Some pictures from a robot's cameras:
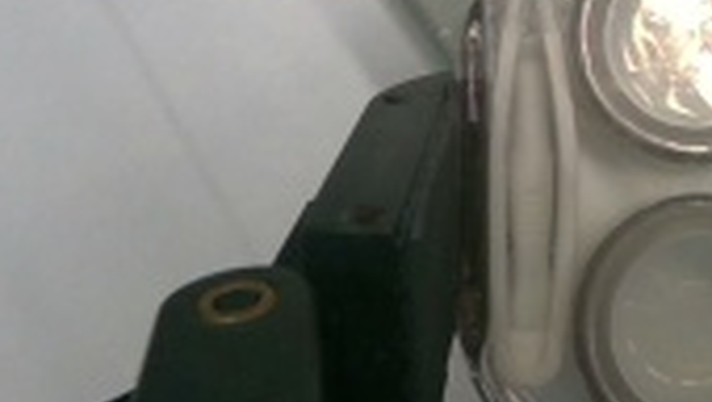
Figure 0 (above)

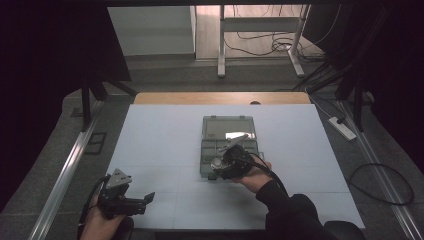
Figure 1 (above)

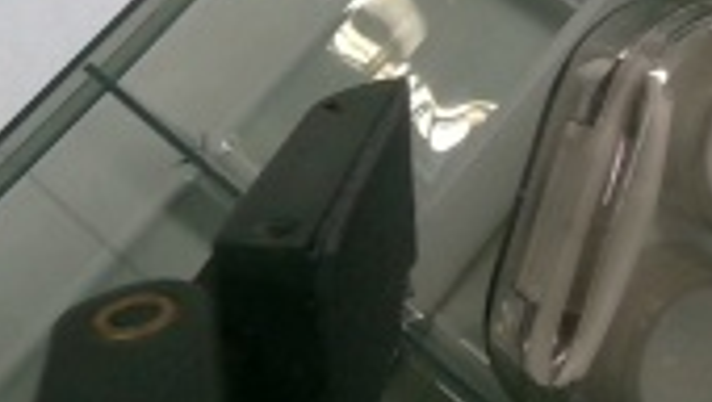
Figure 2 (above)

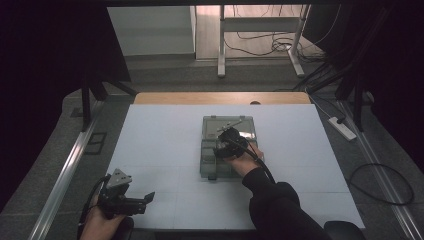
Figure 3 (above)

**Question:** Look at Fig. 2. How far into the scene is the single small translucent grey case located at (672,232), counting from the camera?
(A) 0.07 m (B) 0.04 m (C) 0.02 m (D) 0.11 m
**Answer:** (D)

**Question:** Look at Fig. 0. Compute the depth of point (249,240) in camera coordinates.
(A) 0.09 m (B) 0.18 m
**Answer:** (B)

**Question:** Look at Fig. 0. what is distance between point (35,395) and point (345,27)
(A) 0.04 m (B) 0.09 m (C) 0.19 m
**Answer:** (B)

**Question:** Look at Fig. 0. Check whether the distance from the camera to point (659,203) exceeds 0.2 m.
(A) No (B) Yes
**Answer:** (A)

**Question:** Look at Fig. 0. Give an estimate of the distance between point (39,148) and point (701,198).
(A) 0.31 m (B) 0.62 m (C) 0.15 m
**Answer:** (C)

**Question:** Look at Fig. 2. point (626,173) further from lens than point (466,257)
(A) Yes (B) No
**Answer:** (B)

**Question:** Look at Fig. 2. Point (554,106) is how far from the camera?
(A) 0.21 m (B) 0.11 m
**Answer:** (B)

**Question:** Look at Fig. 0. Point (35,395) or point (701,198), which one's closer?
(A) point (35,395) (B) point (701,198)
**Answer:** (B)

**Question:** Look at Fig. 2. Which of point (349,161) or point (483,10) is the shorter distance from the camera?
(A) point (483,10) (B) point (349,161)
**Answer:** (B)

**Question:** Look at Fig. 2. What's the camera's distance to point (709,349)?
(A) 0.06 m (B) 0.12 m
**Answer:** (B)

